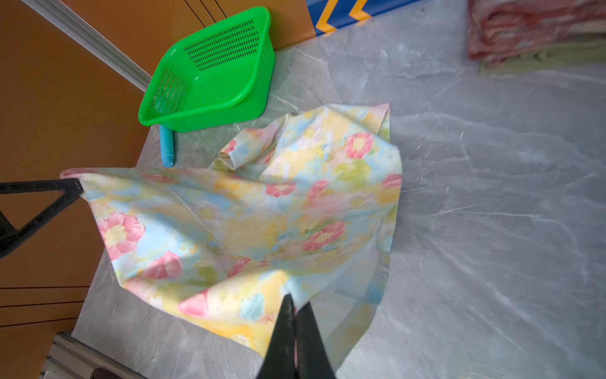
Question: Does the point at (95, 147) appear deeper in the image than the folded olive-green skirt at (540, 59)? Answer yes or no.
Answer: Yes.

